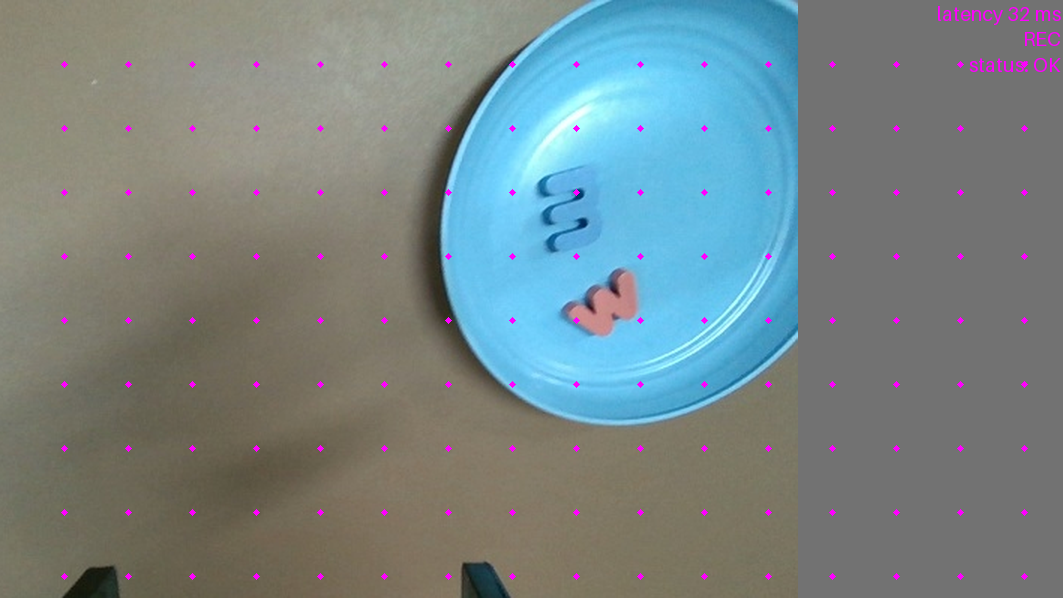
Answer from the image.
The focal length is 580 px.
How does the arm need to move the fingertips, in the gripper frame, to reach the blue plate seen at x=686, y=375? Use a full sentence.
The TCP reaches the blue plate seen at x=686, y=375 after a tool-frame translation of 7.7 in right, 1.5 in up and 5.3 in forward.

